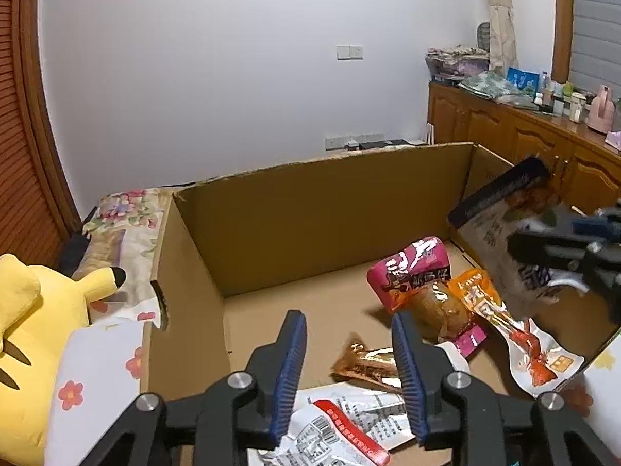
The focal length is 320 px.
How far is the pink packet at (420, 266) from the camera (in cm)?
29.3
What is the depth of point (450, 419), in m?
0.07
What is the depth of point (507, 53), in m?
1.56
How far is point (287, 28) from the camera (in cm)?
150.9
